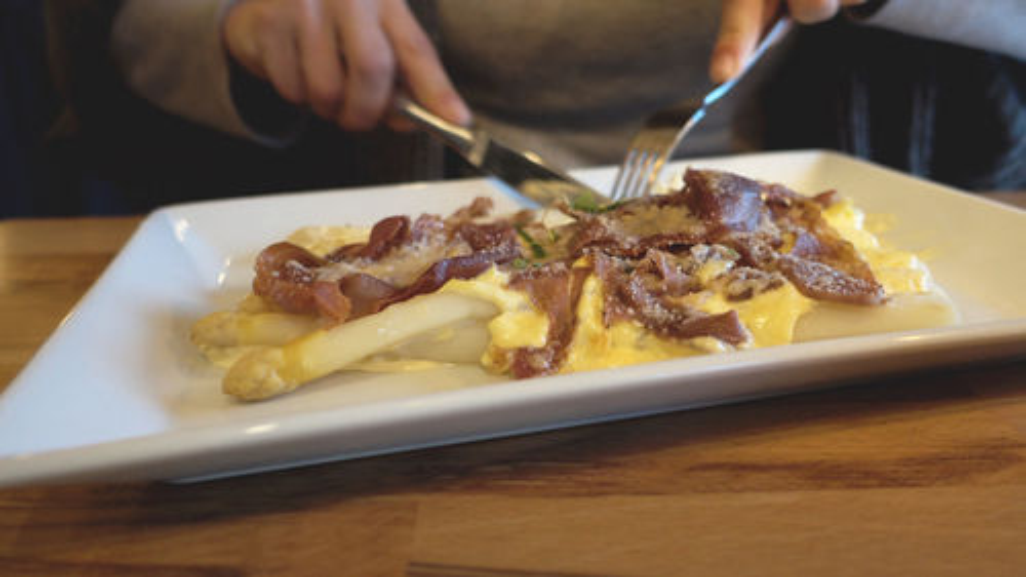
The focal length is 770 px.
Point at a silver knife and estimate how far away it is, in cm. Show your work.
Location: (505, 161)
Edges: (395, 105), (600, 208)
Apparent size = √((600 - 395)² + (208 - 105)²) = 229 px
Physical size ≈ 9.2 cm
Depth = focal length · physical size / apparent size = 770 · 9.2 / 229 = 30.9 cm
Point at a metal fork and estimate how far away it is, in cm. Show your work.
Location: (676, 128)
Edges: (610, 196), (786, 17)
Apparent size = √((786 - 610)² + (196 - 17)²) = 251 px
Physical size ≈ 10.1 cm
Depth = focal length · physical size / apparent size = 770 · 10.1 / 251 = 31.0 cm
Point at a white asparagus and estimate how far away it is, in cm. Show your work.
Location: (347, 343)
Edges: (224, 387), (489, 302)
Apparent size = √((489 - 224)² + (387 - 302)²) = 278 px
Physical size ≈ 7.2 cm
Depth = focal length · physical size / apparent size = 770 · 7.2 / 278 = 19.9 cm
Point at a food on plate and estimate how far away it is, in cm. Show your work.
Location: (569, 288)
Edges: (193, 331), (920, 263)
Apparent size = √((920 - 193)² + (331 - 263)²) = 730 px
Physical size ≈ 20.5 cm
Depth = focal length · physical size / apparent size = 770 · 20.5 / 730 = 21.6 cm
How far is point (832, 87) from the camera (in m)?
0.431
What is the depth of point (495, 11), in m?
0.416
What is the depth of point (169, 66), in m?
0.403
